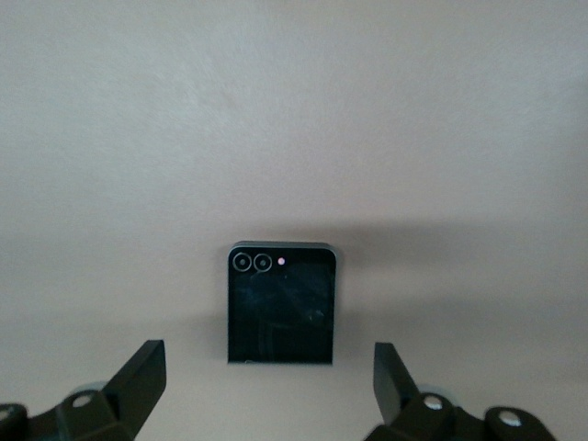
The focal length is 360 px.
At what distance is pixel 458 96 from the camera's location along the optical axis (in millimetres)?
236

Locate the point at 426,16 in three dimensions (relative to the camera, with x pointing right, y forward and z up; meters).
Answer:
(0.085, 0.230, 0.134)

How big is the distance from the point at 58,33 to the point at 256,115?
13.8 cm

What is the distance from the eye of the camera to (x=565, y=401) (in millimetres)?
266

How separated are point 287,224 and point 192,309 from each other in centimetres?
9.1

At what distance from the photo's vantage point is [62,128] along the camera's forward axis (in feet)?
0.774

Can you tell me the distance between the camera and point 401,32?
0.231m

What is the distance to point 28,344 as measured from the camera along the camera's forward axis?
0.255 m

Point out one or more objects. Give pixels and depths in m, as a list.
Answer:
- folded black phone (280, 303): 0.243 m

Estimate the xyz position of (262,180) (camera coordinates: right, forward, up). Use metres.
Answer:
(-0.023, 0.242, 0.028)

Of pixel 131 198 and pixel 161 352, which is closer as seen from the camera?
pixel 161 352

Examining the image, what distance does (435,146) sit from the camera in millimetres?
241

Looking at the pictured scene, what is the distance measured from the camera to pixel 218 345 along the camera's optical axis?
0.257 meters

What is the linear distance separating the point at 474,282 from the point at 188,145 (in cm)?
22.2

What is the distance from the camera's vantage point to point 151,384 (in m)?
0.135

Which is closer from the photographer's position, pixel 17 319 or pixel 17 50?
pixel 17 50

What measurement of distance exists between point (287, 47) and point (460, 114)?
12.4cm
